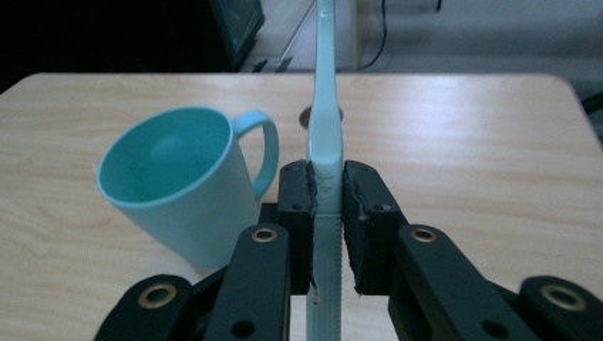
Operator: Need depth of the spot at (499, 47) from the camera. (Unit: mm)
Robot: 1498 millimeters
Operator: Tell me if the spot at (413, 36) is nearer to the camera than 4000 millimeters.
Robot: yes
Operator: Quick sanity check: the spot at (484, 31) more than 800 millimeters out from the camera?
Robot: yes
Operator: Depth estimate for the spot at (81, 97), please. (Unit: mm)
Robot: 463 millimeters
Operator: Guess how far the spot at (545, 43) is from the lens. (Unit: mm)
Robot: 1460 millimeters
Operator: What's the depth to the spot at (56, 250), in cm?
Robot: 27.9 centimeters
